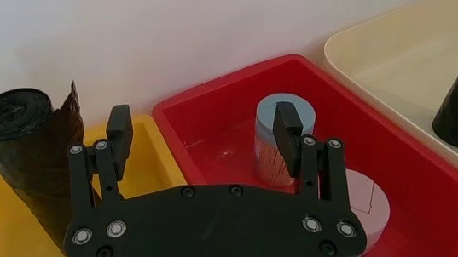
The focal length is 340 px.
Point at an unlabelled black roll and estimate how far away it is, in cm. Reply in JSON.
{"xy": [27, 149], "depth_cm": 18.3}
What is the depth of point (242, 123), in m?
0.399
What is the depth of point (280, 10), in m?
0.355
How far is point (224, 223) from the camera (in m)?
0.104
